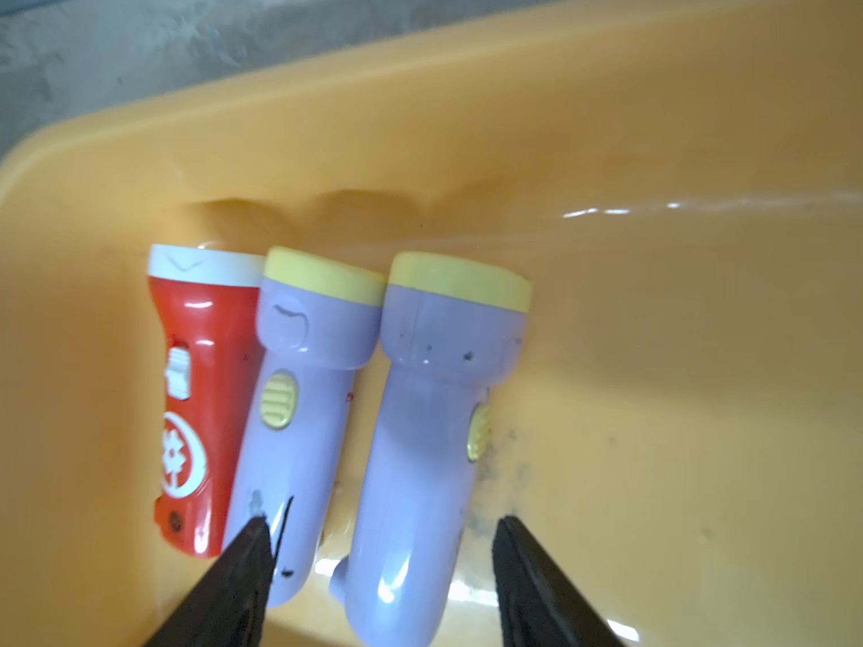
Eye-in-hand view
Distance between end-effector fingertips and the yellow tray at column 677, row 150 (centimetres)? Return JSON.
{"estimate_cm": 12.9}

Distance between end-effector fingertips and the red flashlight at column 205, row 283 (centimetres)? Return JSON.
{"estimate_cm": 9.7}

